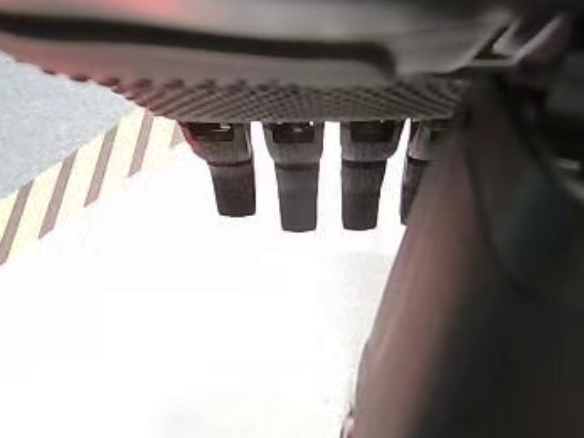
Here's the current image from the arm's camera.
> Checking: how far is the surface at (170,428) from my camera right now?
50.8 centimetres, roughly.
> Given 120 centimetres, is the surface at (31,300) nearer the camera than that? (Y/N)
Y
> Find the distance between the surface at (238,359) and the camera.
Depth: 52.4 centimetres.
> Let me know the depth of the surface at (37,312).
It's about 59.3 centimetres away.
